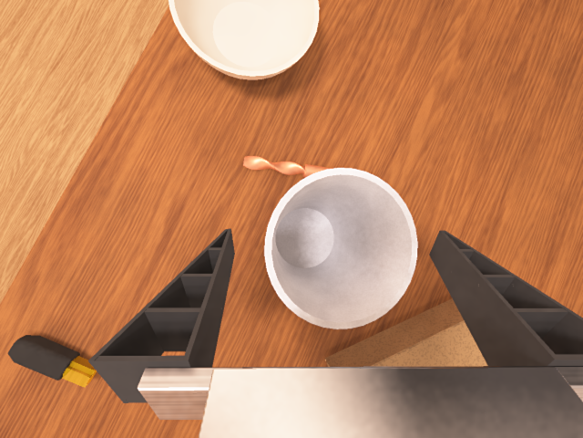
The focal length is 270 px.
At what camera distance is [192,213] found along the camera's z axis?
0.628 feet

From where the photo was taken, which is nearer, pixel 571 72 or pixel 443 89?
pixel 443 89

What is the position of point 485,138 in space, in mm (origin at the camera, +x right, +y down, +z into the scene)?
(169, -70, 234)

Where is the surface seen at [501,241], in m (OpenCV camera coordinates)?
(0.184, 0.020, 0.236)

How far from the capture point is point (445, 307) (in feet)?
0.706

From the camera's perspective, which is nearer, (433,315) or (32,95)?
(433,315)

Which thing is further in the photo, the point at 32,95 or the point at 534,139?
the point at 32,95

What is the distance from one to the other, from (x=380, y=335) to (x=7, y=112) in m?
1.087

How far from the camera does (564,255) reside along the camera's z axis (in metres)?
0.247

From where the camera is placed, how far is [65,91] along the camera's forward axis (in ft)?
2.538

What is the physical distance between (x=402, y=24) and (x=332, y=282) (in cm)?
21.8

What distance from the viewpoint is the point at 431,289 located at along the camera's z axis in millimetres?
223

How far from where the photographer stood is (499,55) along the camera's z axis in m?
0.238

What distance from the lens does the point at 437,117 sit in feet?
0.743

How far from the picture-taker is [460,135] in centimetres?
23.0

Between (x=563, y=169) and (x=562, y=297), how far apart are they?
0.385 ft

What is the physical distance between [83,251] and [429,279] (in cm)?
25.9
